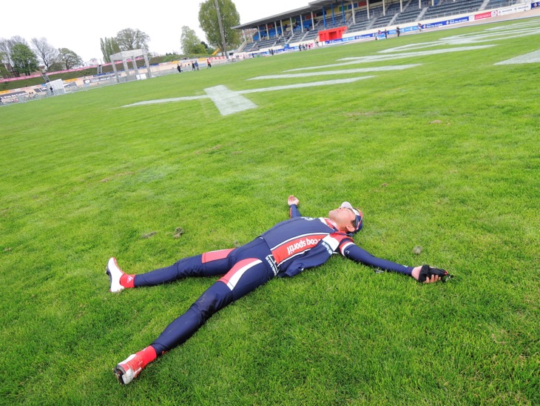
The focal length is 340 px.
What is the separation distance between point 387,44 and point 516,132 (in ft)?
107

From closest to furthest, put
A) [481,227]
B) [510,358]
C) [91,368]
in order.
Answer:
[510,358], [91,368], [481,227]

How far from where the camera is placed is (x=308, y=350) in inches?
92.5

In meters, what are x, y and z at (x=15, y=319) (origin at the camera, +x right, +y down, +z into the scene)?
(-2.36, 1.08, 3.14)

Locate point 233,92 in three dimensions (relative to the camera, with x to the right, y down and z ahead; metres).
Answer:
(-1.87, -5.64, 17.28)

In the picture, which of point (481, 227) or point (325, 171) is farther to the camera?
point (325, 171)

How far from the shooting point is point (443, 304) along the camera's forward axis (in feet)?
8.34

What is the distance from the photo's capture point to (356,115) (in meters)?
8.32

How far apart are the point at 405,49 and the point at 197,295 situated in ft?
86.5

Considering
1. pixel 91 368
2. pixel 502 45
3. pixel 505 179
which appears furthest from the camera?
pixel 502 45

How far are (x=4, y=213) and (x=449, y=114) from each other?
8.82 metres

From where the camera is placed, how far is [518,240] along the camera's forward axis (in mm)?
3080

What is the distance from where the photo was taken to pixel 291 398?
204 cm

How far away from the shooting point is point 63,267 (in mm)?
3900

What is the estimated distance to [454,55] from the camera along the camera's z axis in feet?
51.5

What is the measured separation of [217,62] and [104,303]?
74296 mm

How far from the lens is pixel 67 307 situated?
3191 mm

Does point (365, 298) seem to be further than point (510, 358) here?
Yes

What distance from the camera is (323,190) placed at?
15.9ft

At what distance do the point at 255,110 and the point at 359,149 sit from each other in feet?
20.0

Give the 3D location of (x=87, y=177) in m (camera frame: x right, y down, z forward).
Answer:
(-3.96, -0.55, 7.36)

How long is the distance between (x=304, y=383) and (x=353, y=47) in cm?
4306
